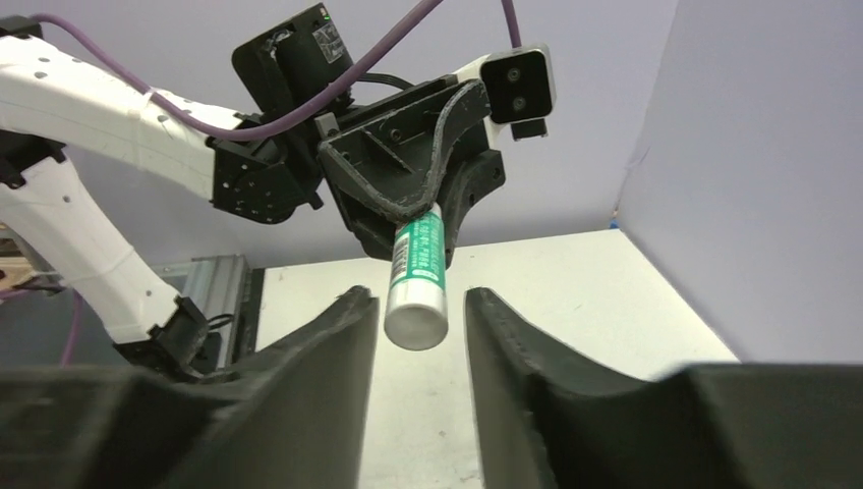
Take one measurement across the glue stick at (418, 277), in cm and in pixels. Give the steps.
Actual size ~ 1.7 cm
Opposite edges: (391, 277), (445, 277)
Size in pixels = 445 - 391 = 54 px
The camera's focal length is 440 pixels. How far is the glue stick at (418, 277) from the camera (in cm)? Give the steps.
Distance = focal length * actual size / size in pixels = 440 * 1.7 / 54 = 13.9 cm
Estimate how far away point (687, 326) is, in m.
0.696
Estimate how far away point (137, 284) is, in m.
0.462
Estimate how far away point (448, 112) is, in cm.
22.6
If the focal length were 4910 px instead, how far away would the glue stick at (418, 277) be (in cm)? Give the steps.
Distance = focal length * actual size / size in pixels = 4910 * 1.7 / 54 = 154.6 cm
